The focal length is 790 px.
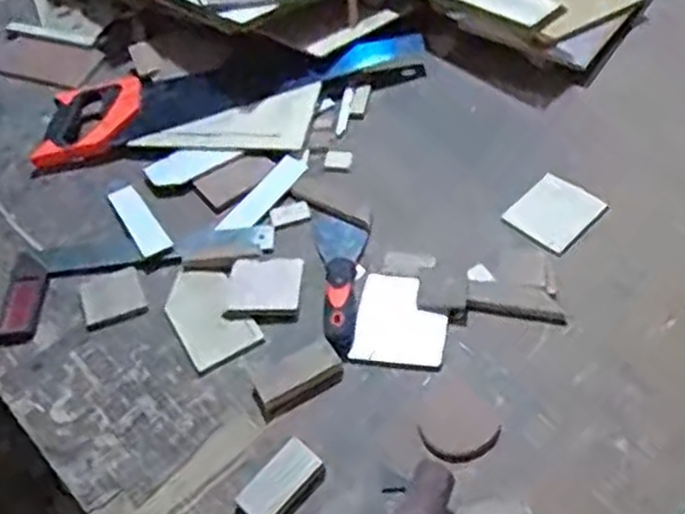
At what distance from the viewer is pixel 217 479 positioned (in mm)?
731

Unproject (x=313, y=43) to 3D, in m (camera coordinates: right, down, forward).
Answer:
(-0.038, -0.283, 1.048)

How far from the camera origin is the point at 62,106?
1.073 metres

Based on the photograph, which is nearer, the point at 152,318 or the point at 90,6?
the point at 152,318

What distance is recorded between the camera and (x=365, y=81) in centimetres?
105.0

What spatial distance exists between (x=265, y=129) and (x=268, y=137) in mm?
14

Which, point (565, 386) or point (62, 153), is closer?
point (565, 386)

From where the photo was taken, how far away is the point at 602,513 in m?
0.663

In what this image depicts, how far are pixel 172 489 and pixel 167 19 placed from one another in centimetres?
65.0

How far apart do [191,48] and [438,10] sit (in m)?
0.348

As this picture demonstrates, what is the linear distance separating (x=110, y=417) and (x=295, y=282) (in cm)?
23.2

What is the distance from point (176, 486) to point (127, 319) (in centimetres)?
20.9

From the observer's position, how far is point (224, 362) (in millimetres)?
811

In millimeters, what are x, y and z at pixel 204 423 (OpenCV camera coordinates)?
(-133, 162, 771)

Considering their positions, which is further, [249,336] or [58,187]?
[58,187]

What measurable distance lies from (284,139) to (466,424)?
1.471 ft

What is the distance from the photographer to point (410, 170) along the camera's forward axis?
937mm

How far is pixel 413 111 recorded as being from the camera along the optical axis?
1.001 metres

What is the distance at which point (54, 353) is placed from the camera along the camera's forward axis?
2.759 feet

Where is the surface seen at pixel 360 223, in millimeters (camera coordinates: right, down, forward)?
(21, -39, 904)

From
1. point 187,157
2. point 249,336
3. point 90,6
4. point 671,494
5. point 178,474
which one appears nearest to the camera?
point 671,494

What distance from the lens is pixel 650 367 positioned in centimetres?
74.8

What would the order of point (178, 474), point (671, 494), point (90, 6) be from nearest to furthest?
point (671, 494) < point (178, 474) < point (90, 6)
